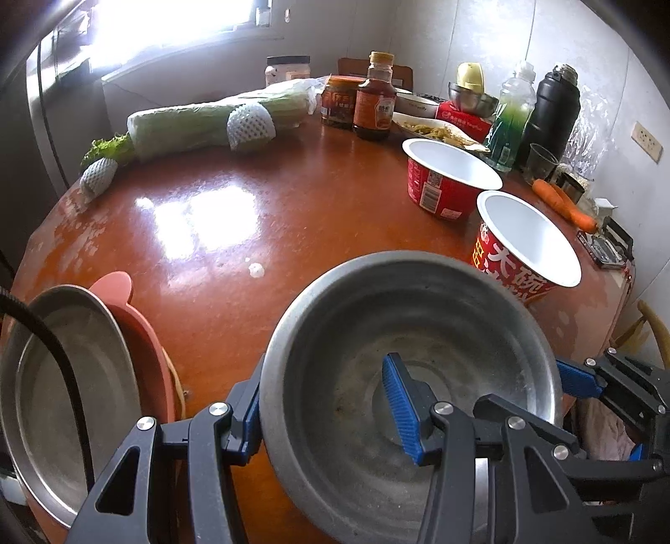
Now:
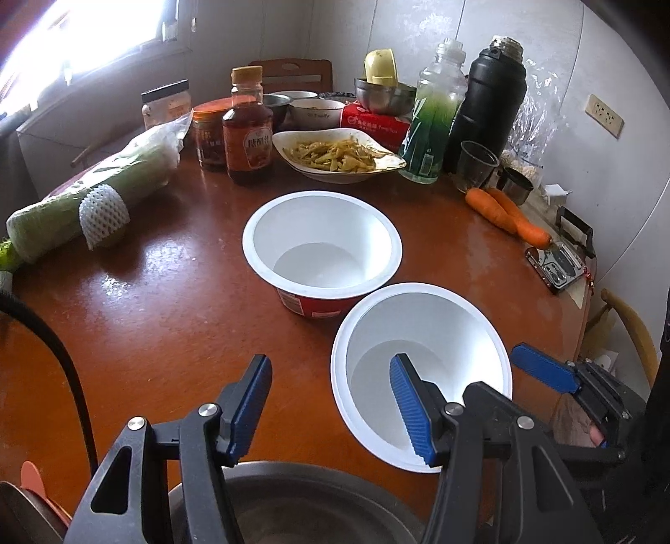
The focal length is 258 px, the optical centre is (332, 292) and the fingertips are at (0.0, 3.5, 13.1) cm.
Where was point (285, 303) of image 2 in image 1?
[422, 200]
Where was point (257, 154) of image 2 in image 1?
[383, 118]
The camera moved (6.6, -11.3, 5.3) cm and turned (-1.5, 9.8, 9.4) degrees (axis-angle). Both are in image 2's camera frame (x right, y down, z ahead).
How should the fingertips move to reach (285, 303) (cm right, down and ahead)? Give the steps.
Match in image 1: (422, 200)
Lens distortion: too large to triangulate
Estimated depth: about 18.8 cm
Right of the camera = (x - centre x) * depth / focal length = (285 - 332) * 18.8 / 258 = -3.4 cm
Down from the camera = (y - centre y) * depth / focal length = (303 - 292) * 18.8 / 258 = 0.8 cm
From the fingertips = (right, down, depth) - fingertips = (-3.4, 0.8, 18.8) - (0.0, 3.5, 13.1) = (-3.4, -2.7, 5.7) cm
Between the fingers? no
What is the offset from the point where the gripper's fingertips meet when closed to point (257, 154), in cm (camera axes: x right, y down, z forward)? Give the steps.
Match in image 1: (383, 118)
Lens distortion: too large to triangulate
Estimated depth: about 26.5 cm
Right of the camera: about -8.9 cm
Down from the camera: about -16.4 cm
From the fingertips = (right, down, depth) - fingertips = (-8.9, -16.4, 26.5) - (0.0, 3.5, 13.1) = (-8.9, -19.9, 13.4) cm
Between the fingers? no
